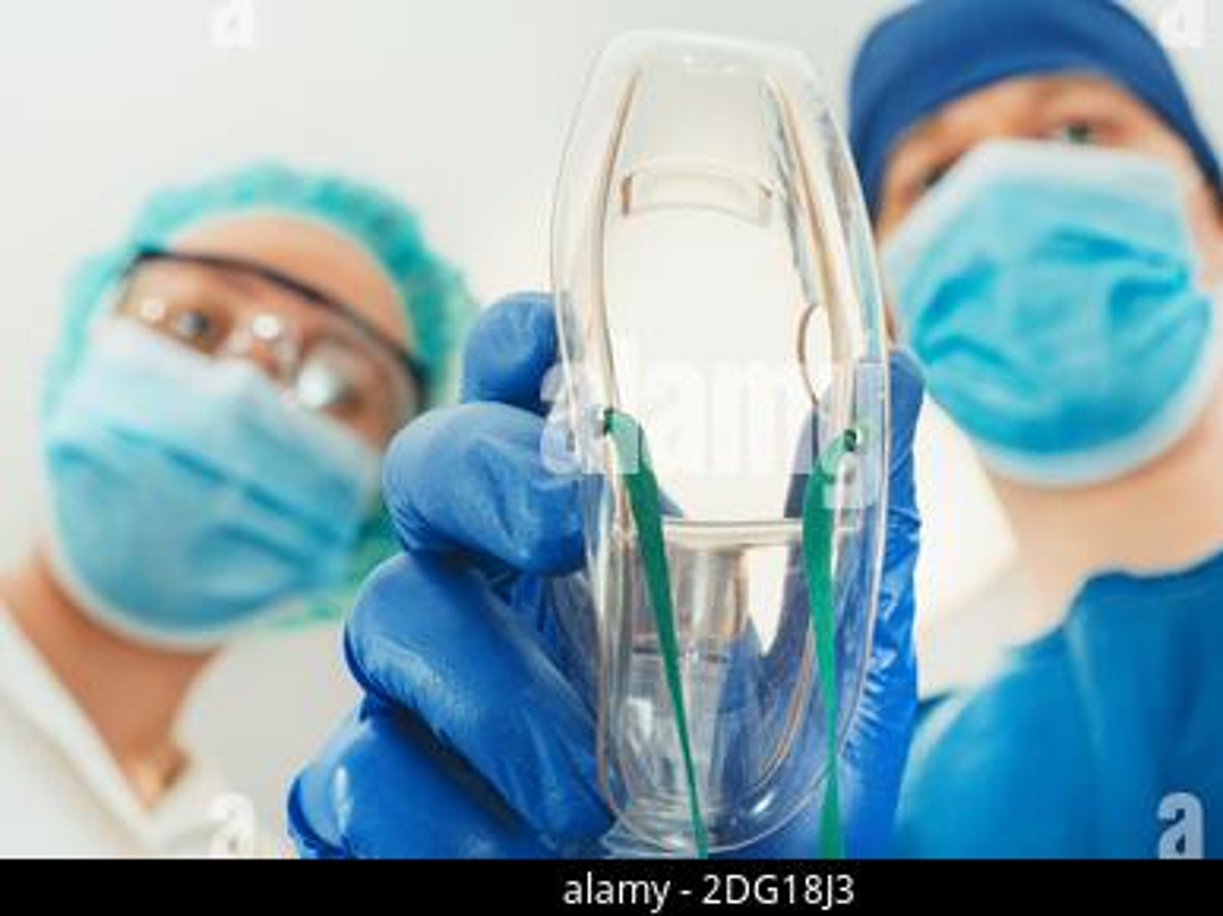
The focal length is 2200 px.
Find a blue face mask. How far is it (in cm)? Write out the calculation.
Position in the image: (1057, 311)
Opposite edges: (984, 146), (1132, 469)
Size in pixels = sqrt((1132 - 984)^2 + (469 - 146)^2) = 355 px
Physical size ≈ 15.2 cm
Depth = focal length * physical size / size in pixels = 2200 * 15.2 / 355 = 94.2 cm
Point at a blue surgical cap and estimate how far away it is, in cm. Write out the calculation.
Position in the image: (314, 203)
Opposite edges: (86, 260), (466, 326)
Size in pixels = sqrt((466 - 86)^2 + (326 - 260)^2) = 386 px
Physical size ≈ 16.3 cm
Depth = focal length * physical size / size in pixels = 2200 * 16.3 / 386 = 92.9 cm
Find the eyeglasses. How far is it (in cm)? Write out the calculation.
Position in the image: (279, 336)
Opposite edges: (131, 266), (421, 402)
Size in pixels = sqrt((421 - 131)^2 + (402 - 266)^2) = 320 px
Physical size ≈ 13.5 cm
Depth = focal length * physical size / size in pixels = 2200 * 13.5 / 320 = 92.8 cm
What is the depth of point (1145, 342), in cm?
93.7
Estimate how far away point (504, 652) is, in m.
0.736
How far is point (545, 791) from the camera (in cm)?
72.2
